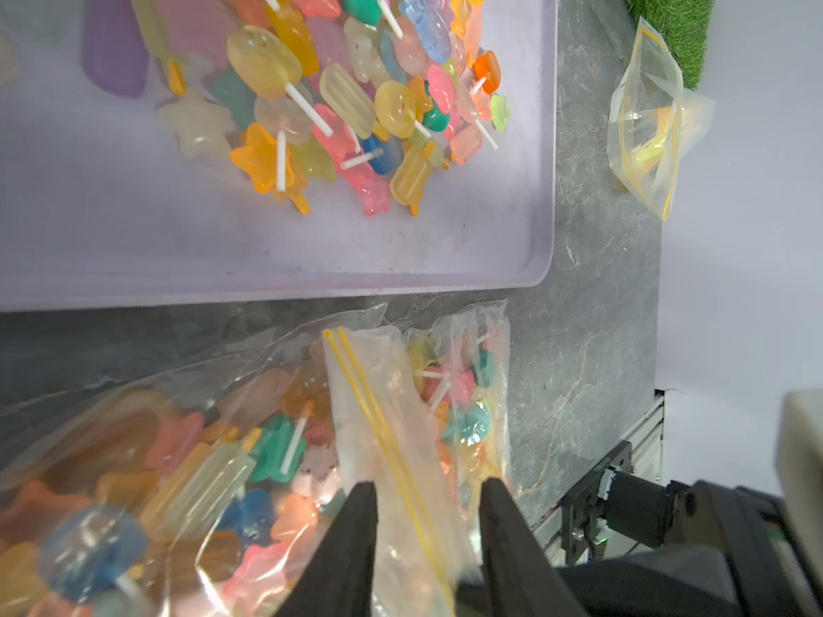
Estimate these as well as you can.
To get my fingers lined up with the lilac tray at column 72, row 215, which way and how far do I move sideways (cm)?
10.0 centimeters left
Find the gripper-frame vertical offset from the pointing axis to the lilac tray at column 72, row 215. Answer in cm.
6.5 centimeters up
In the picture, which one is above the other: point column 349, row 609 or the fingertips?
the fingertips
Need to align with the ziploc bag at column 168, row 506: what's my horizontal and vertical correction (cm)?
7.7 centimeters left / 1.1 centimeters down
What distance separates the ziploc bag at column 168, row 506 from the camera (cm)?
about 10.5 centimeters
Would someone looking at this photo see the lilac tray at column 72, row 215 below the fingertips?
no
